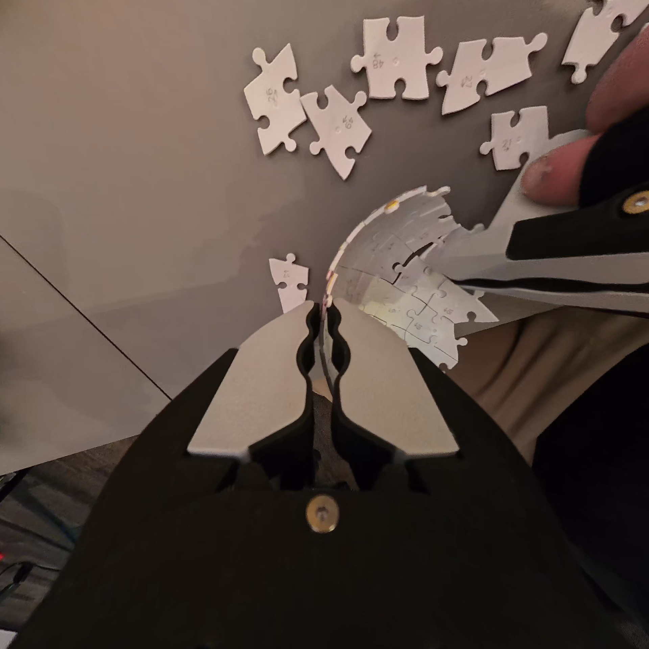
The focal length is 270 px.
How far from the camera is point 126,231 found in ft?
0.534

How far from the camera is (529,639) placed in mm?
37

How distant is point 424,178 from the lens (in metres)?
0.152

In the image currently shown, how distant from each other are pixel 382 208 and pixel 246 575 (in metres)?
0.127

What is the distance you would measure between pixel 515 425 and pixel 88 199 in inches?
15.82

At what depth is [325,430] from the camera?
138.1cm

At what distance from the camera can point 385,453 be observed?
0.209ft

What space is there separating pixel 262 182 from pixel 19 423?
13.46 inches

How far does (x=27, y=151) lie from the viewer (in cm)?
14.0

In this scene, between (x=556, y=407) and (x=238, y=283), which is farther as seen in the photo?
(x=556, y=407)

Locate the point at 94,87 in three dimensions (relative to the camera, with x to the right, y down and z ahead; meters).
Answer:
(-0.107, -0.110, 0.127)

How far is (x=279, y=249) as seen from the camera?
6.76 inches

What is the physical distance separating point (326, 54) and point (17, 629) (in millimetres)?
5209

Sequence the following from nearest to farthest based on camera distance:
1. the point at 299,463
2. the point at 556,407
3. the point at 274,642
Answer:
the point at 274,642, the point at 299,463, the point at 556,407

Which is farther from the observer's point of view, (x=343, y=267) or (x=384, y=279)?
(x=384, y=279)

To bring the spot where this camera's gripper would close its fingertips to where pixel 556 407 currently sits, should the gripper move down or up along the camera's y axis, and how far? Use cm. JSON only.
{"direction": "down", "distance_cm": 9.0}

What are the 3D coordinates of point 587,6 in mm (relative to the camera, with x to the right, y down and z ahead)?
(113, -137, 117)

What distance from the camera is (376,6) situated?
4.54 inches

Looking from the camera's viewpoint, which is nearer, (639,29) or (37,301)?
(639,29)

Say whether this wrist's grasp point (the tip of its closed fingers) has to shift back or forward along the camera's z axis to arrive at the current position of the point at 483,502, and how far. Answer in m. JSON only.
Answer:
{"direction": "back", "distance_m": 0.089}

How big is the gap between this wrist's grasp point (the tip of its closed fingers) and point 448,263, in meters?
0.068

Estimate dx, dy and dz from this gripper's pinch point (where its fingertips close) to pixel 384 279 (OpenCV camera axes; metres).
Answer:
(0.038, -0.019, 0.032)

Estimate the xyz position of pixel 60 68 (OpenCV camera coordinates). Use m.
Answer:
(-0.119, -0.115, 0.123)

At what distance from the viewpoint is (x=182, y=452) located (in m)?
0.063

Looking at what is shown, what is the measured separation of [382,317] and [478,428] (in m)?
0.124

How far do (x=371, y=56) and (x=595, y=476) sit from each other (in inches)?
12.80

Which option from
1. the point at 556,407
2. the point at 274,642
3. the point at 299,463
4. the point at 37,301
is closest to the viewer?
the point at 274,642
